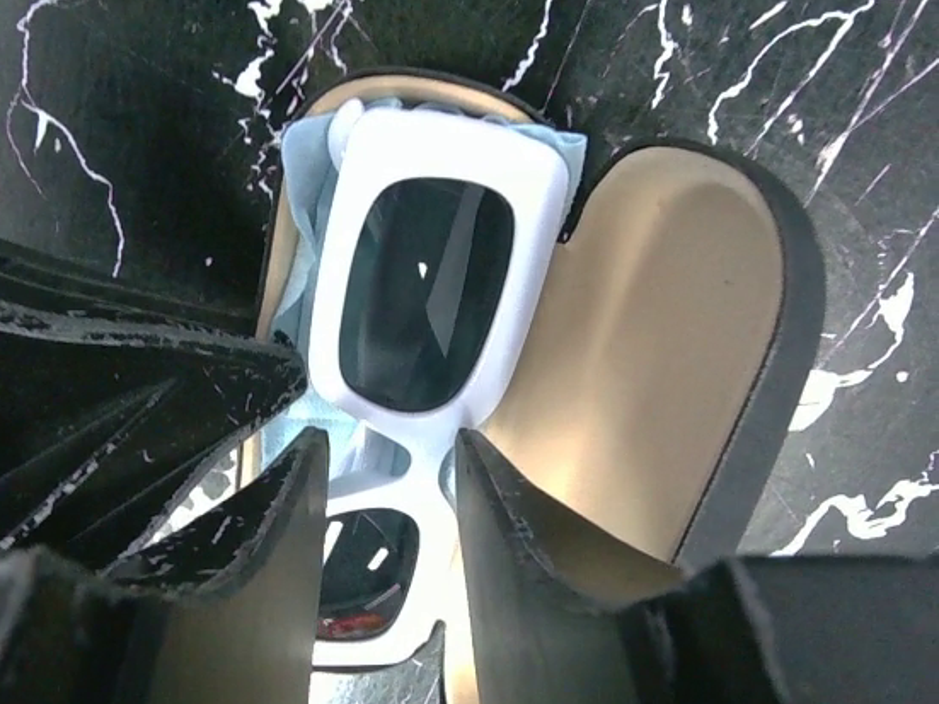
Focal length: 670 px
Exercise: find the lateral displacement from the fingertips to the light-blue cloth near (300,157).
left 1.7 cm
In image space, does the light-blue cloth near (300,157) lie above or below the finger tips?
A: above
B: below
A
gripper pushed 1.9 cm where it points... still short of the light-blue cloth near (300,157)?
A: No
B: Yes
B
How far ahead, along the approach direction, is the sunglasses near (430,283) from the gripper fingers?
2.2 cm
